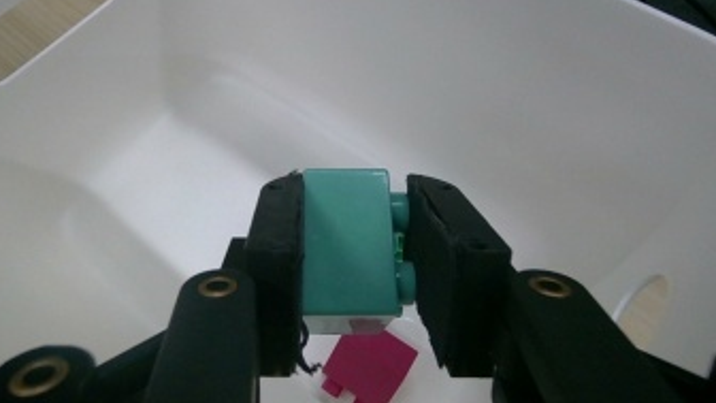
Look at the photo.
### distance camera the magenta block
Round it.
Approx. 8 in.

### How about the magenta block, does it exceed 0.8 in across? Return a boolean.
True

### Please compute the straight-line distance between the magenta block located at x=369, y=372 and the teal brick located at x=350, y=250. Round it.
Approx. 5 in.

